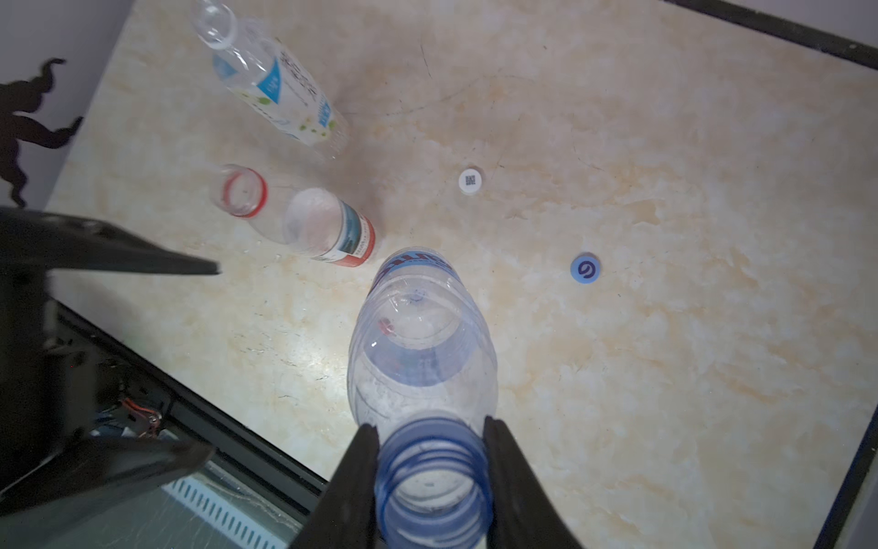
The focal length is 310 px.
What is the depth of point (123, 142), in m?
0.48
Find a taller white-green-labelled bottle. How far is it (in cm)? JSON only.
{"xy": [257, 67], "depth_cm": 25.9}
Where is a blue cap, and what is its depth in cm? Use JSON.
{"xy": [586, 266], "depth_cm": 37.3}
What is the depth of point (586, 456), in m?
0.36
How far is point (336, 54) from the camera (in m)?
0.44
